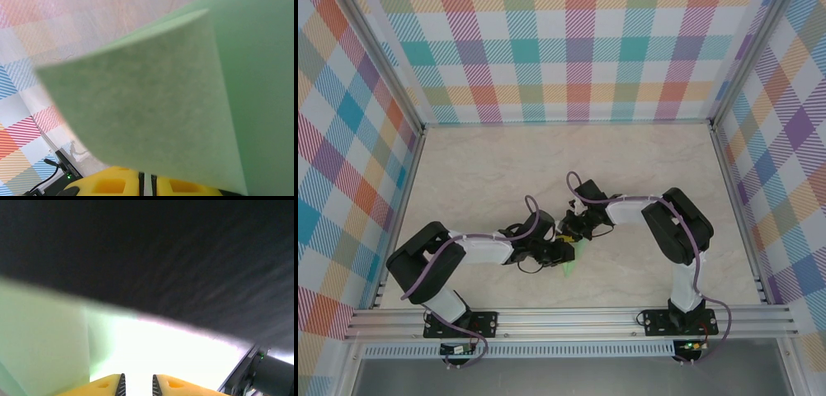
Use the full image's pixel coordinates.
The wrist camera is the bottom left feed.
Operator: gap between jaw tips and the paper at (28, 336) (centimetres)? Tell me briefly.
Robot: 5.0cm.
